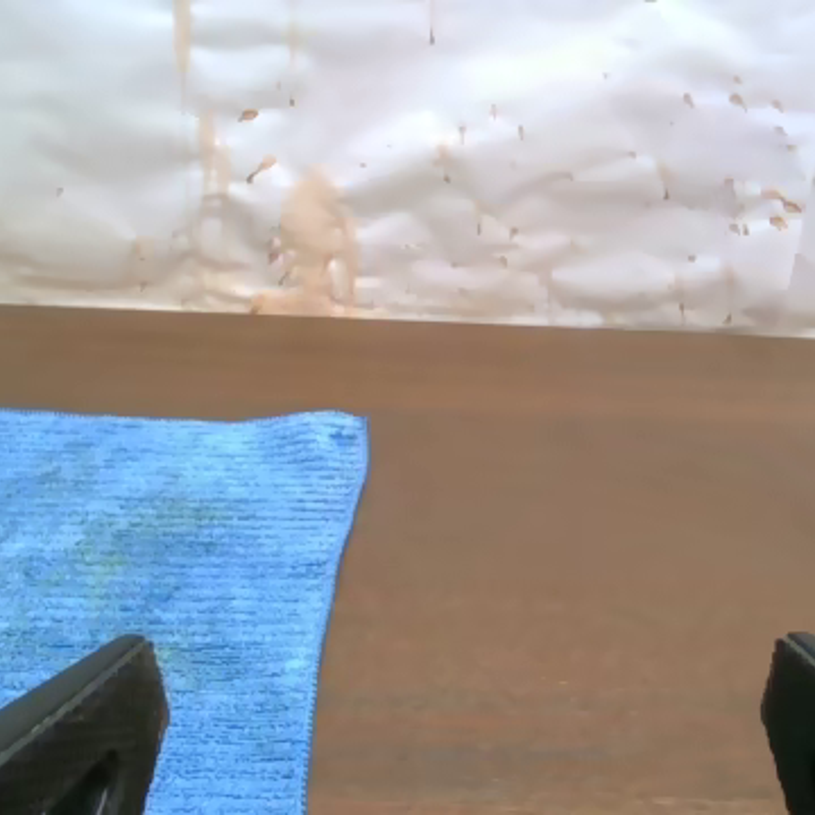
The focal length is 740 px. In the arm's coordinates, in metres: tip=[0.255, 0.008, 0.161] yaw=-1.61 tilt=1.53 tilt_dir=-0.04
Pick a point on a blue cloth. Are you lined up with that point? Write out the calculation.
Blue cloth: pixel (12, 535)
Going straight down, the gripper lands: below the image
Error right in the image ≈ -0.225 m
Error up in the image ≈ 0.207 m
Image right, in the arm's axes = (cos(yaw), sin(yaw)) = (cos(-1.61), sin(-1.61)) = (-0.039, -0.999)
Image up, in the arm's axes = (-sin(yaw), cos(yaw)) = (0.999, -0.039)
Move = error right × image right + error up × image up = -0.225 × (-0.039, -0.999) + 0.207 × (0.999, -0.039) = (0.216, 0.217) m
Target = tip + move = (0.255, 0.008) + (0.216, 0.217) = (0.471, 0.225) m
Distance to move = √(0.216² + 0.217²) = 0.306 m
Lined up (within 0.02 m)? 0.306 ≥ 0.02, so no
